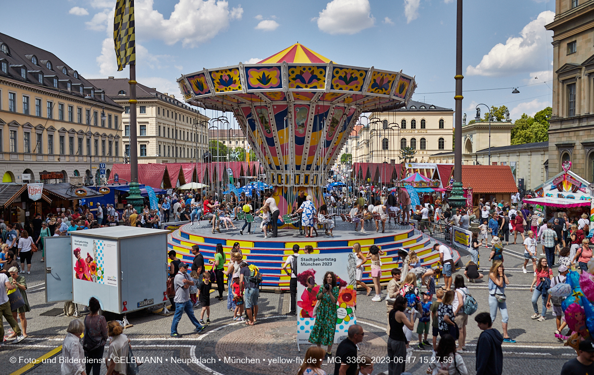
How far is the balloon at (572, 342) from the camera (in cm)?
573.4
